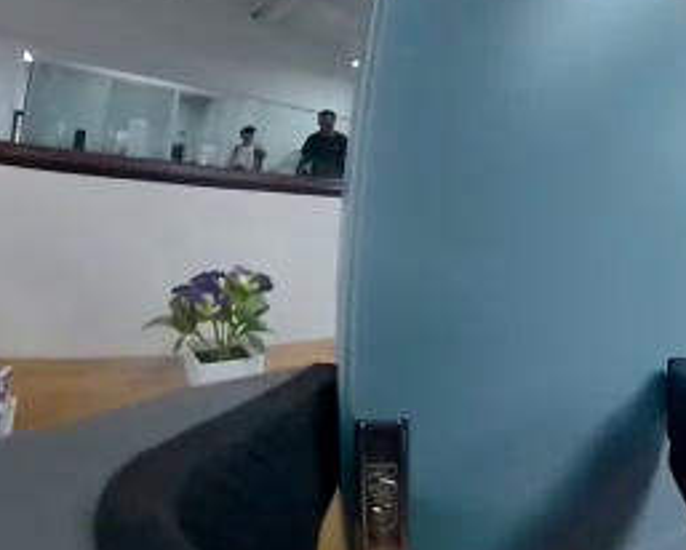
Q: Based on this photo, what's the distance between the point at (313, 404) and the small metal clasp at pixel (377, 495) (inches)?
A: Roughly 0.8 in.
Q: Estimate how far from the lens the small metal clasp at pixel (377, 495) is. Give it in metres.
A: Roughly 0.079 m.
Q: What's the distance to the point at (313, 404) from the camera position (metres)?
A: Roughly 0.085 m.
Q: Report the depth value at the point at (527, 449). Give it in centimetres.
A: Roughly 7.9 cm.
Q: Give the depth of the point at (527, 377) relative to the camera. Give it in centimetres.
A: Roughly 7.9 cm.
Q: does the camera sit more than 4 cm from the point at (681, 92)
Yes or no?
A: Yes.
